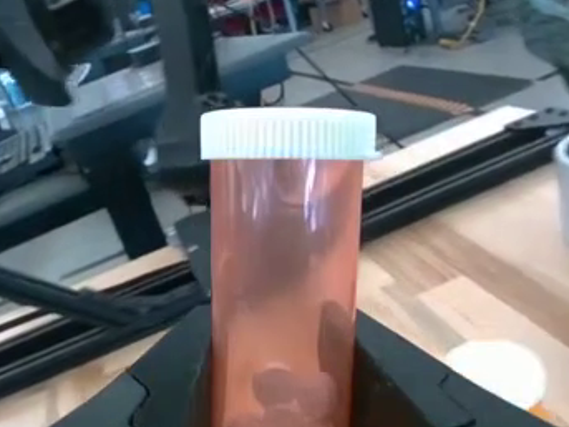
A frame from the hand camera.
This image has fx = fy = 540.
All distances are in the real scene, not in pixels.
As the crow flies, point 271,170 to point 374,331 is 3 cm.
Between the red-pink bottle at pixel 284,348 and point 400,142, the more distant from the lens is point 400,142.
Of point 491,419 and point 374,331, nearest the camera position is point 491,419.
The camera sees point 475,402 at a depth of 7 cm.
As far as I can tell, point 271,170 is 8 cm from the camera.
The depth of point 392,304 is 45 cm.
